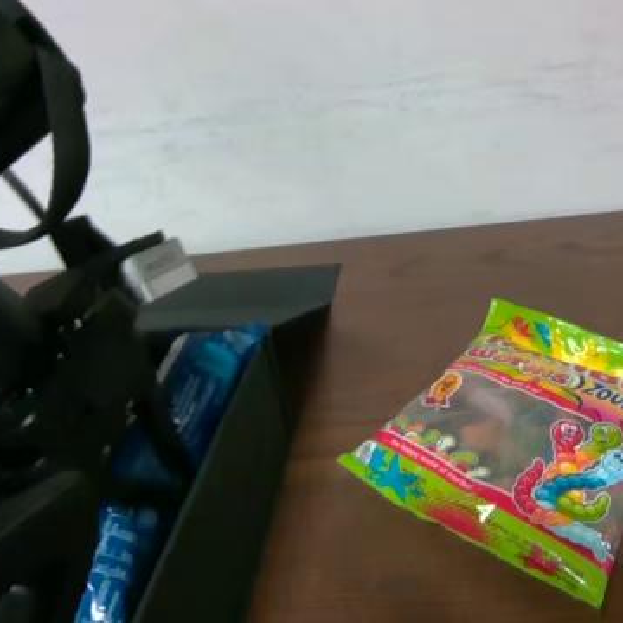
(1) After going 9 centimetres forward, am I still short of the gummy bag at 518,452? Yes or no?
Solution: yes
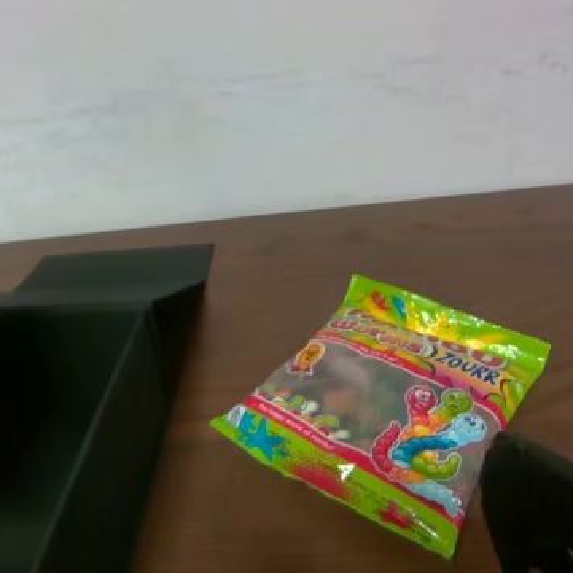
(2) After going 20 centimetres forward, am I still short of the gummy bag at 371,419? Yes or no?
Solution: no
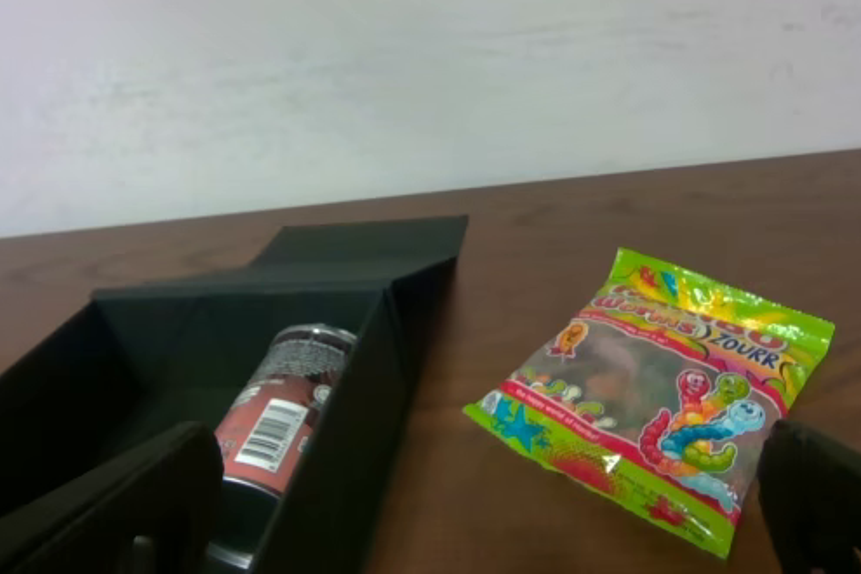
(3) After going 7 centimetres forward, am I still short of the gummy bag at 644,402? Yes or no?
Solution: yes
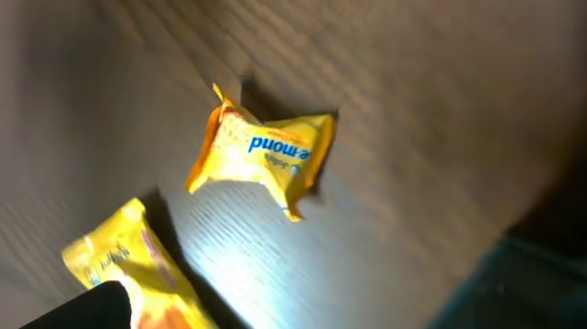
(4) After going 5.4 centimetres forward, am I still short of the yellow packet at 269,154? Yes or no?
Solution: yes
